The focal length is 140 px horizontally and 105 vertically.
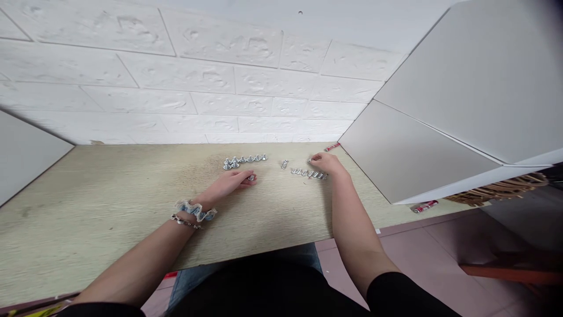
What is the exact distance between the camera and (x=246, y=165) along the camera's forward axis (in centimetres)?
42.8

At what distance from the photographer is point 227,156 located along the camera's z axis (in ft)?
1.461

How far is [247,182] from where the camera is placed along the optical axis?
1.146 feet

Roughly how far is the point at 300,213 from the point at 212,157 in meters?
0.330

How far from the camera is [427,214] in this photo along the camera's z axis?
0.387 metres

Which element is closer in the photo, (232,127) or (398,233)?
(232,127)

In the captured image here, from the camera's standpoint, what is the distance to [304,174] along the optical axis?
0.427 m

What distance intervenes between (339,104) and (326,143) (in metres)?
0.222

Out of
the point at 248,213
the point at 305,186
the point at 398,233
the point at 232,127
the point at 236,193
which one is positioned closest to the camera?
the point at 248,213

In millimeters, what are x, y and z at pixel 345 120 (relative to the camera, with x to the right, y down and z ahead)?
(255, -187, 511)

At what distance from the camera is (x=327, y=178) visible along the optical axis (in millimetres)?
423

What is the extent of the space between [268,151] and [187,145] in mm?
274

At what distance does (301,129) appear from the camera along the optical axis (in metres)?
0.504

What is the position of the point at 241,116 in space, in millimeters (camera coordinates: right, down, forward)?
(-102, -166, 414)

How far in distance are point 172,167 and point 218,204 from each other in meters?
0.205

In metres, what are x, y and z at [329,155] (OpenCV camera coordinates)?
(0.152, -0.014, 0.401)

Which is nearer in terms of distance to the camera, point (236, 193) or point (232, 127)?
point (236, 193)

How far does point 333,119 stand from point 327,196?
34.4 cm

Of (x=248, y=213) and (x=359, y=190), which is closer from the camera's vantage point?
(x=248, y=213)

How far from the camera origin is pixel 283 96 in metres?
0.374

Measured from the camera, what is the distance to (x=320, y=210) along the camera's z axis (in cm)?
34.3

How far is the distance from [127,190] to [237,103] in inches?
15.19

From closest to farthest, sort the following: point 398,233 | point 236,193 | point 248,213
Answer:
point 248,213
point 236,193
point 398,233
